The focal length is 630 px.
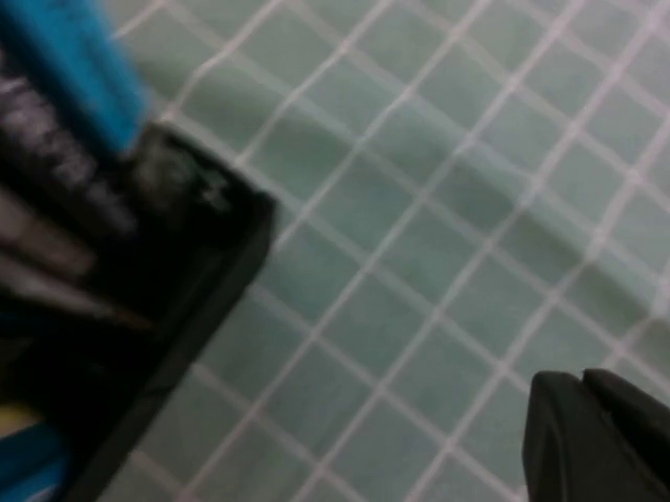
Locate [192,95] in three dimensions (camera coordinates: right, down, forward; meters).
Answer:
(-0.077, -0.086, 0.340)

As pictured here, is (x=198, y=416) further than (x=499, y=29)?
No

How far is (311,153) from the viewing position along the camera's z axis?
1.152 feet

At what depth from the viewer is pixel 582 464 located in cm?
8.3

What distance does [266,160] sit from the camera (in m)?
0.342

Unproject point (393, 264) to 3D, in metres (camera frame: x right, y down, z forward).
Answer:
(0.030, 0.004, 0.332)

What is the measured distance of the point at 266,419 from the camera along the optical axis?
297mm

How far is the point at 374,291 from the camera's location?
326 mm

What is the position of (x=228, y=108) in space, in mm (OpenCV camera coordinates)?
(-58, -80, 343)

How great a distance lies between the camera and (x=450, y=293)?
33.2cm

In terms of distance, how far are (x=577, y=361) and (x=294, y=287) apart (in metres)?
0.150

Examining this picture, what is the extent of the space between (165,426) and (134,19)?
21.4 cm

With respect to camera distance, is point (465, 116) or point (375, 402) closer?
point (375, 402)

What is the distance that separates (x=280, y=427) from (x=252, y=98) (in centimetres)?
17.5

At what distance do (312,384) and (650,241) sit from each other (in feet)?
0.667

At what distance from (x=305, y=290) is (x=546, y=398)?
22.8 cm

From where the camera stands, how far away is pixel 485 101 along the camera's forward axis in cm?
37.3

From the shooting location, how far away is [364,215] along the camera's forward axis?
34.2cm

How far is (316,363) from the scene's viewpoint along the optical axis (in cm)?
30.7

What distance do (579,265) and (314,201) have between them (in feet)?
0.484
